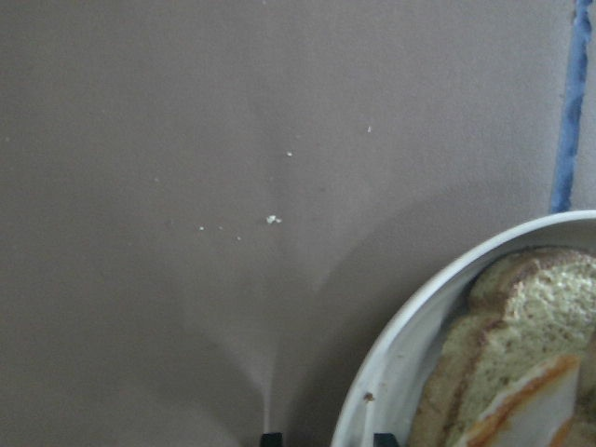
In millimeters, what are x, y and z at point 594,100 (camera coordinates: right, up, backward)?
(127, 54, -184)

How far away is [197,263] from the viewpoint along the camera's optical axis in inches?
5.95

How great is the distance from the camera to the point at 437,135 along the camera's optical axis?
16.8cm

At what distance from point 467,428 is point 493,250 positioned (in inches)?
2.42

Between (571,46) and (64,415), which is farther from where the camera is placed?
(571,46)

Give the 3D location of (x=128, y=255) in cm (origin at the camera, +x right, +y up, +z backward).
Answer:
(-5.7, -1.0, -14.6)

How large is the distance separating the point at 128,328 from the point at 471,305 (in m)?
0.121

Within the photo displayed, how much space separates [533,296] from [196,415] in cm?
12.5

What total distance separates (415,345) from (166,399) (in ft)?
0.298

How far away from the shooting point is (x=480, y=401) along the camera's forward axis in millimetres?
140

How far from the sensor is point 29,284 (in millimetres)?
140

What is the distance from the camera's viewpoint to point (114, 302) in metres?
0.146

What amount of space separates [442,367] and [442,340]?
0.010 m

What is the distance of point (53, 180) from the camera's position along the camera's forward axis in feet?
0.456

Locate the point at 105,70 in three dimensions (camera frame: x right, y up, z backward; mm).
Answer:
(-62, 51, -140)

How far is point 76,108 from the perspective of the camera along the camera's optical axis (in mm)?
139

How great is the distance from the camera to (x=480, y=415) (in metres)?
0.138

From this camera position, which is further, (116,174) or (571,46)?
(571,46)

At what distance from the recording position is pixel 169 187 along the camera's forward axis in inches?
5.80

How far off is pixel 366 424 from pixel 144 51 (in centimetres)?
14.9
